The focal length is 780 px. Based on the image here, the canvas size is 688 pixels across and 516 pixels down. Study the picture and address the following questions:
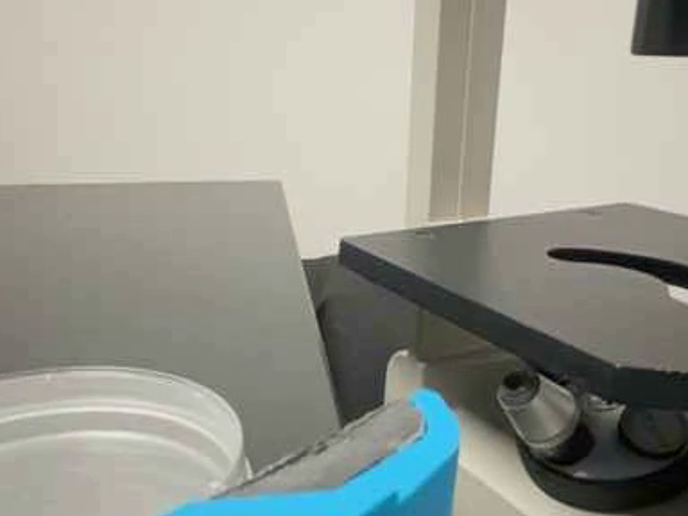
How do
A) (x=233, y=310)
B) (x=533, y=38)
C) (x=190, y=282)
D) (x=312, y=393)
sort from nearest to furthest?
(x=312, y=393) < (x=233, y=310) < (x=190, y=282) < (x=533, y=38)

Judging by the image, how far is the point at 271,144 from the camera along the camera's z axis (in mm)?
982

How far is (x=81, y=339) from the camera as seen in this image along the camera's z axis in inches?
11.59

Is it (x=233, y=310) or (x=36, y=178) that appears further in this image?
(x=36, y=178)

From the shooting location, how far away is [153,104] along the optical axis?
0.96 m

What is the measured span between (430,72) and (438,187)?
5.6 cm

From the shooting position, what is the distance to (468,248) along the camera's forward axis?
326mm

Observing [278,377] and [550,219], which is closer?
[278,377]

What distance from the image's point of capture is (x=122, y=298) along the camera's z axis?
341 millimetres

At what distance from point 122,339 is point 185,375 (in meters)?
0.05

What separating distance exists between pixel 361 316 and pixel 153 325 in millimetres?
389

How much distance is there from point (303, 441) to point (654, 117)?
81.7 centimetres

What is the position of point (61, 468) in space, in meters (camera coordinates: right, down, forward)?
(-0.071, 0.053, 0.194)

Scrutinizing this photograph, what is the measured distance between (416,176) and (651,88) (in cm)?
61.0

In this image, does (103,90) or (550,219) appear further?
(103,90)

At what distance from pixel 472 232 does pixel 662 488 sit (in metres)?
0.13

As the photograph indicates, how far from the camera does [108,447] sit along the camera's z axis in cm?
20.2

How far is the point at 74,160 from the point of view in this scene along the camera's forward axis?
97.8cm

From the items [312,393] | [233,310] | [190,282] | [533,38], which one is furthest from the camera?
[533,38]

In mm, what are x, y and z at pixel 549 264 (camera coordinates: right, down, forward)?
(80, 3, 304)

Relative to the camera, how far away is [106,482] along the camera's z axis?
7.48 inches

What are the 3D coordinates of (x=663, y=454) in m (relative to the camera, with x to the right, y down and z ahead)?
(0.116, 0.071, 0.280)

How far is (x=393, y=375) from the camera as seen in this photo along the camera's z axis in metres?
0.38
